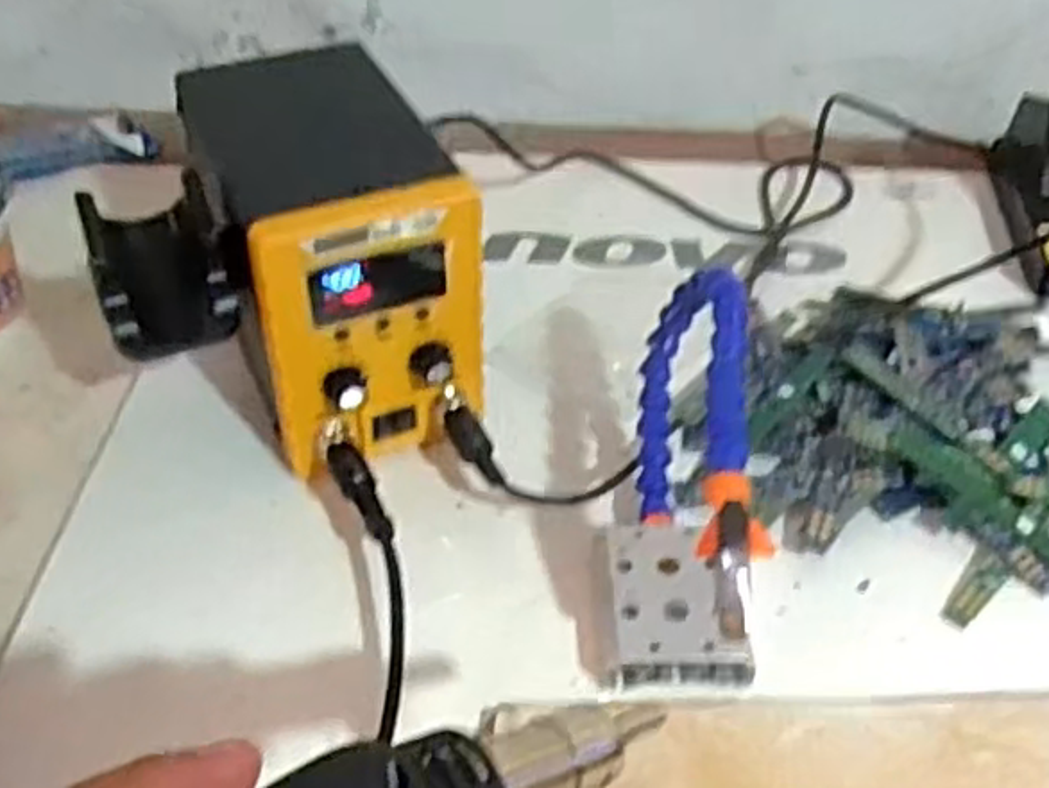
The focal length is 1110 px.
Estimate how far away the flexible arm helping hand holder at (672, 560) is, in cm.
45.5
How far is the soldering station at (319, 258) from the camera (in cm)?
51.8
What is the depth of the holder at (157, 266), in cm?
46.5
